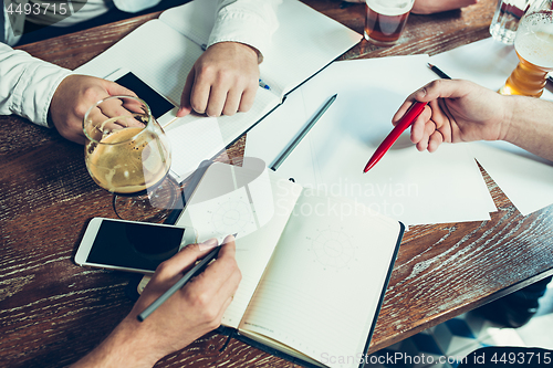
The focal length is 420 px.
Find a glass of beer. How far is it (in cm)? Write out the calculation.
Location: (129, 158)
Opposite edges: (105, 98), (156, 221)
Apparent size = √((156 − 105)² + (221 − 98)²) = 133 px
Physical size ≈ 14.7 cm
Depth = focal length × physical size ÷ apparent size = 420 × 14.7 ÷ 133 = 46.4 cm
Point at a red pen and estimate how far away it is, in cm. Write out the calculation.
Location: (396, 133)
Opposite edges: (363, 171), (421, 103)
Apparent size = √((421 − 363)² + (171 − 103)²) = 89 px
Physical size ≈ 12.1 cm
Depth = focal length × physical size ÷ apparent size = 420 × 12.1 ÷ 89 = 57.1 cm
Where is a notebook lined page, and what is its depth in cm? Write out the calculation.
Location: (324, 279)
Opposite edges: (293, 347), (357, 206)
Apparent size = √((357 − 293)² + (347 − 206)²) = 155 px
Physical size ≈ 17.1 cm
Depth = focal length × physical size ÷ apparent size = 420 × 17.1 ÷ 155 = 46.3 cm
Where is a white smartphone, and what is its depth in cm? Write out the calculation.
Location: (131, 244)
Opposite edges: (77, 249), (196, 240)
Apparent size = √((196 − 77)² + (249 − 240)²) = 119 px
Physical size ≈ 13.7 cm
Depth = focal length × physical size ÷ apparent size = 420 × 13.7 ÷ 119 = 48.4 cm
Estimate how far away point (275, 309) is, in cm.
44.1
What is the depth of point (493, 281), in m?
0.486
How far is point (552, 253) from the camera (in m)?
0.505
